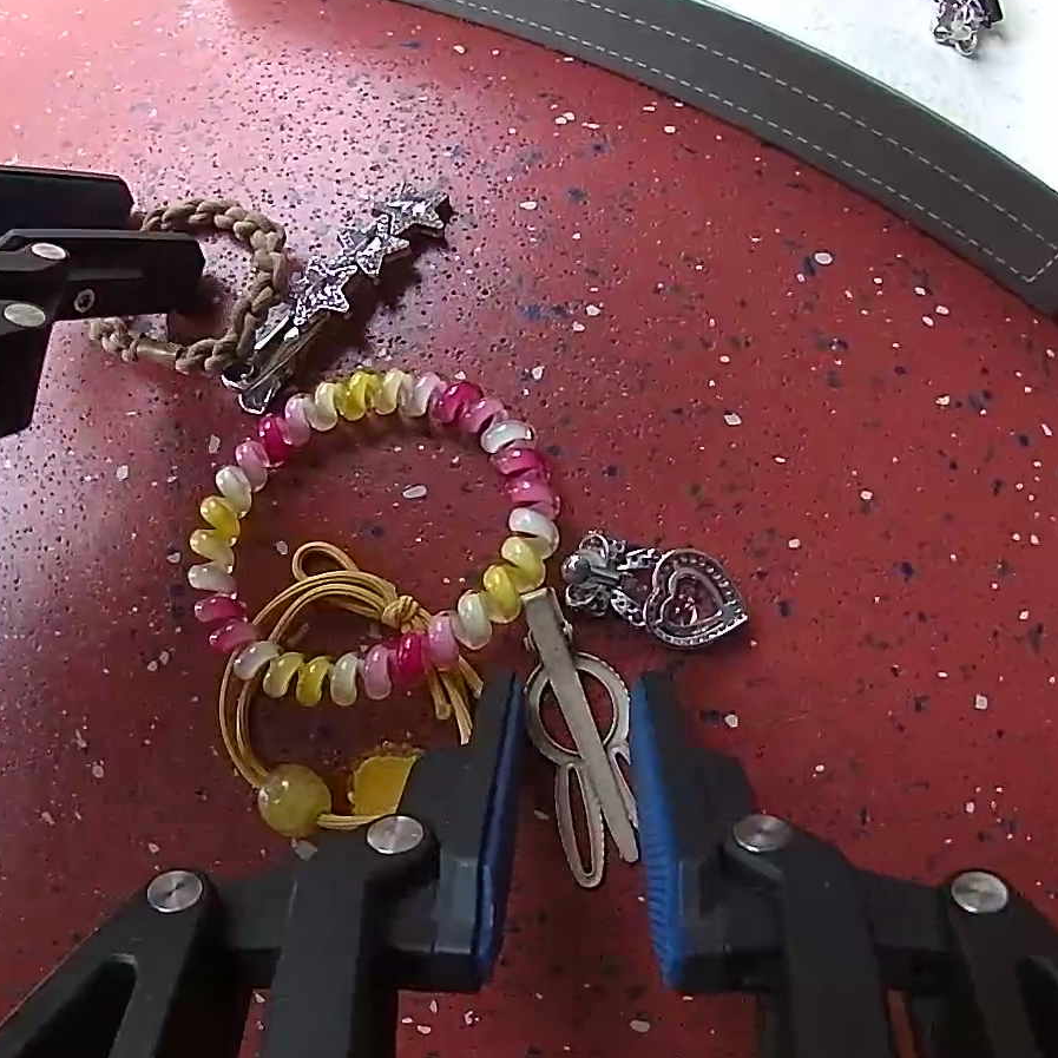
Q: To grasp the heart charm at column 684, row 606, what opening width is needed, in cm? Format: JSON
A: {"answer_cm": 1.6}
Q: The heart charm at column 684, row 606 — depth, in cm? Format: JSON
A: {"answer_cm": 13.0}
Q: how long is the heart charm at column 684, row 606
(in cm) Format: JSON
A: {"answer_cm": 3.5}
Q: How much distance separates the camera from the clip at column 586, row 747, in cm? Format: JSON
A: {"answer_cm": 12.6}
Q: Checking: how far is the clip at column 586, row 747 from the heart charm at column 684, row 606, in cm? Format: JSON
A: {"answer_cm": 3.1}
